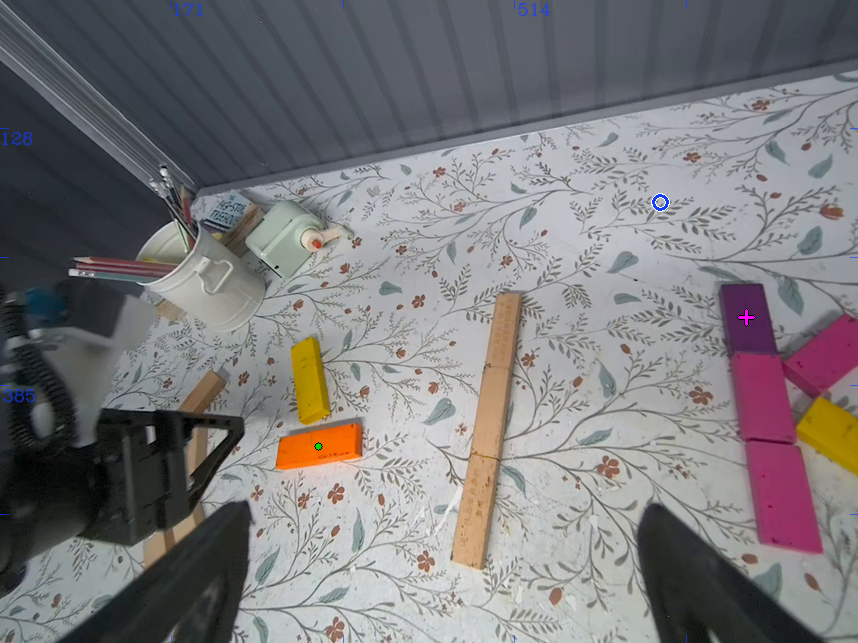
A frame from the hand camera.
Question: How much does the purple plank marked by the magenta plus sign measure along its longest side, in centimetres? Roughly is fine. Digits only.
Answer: 6

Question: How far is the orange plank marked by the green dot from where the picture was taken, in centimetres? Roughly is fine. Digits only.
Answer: 39

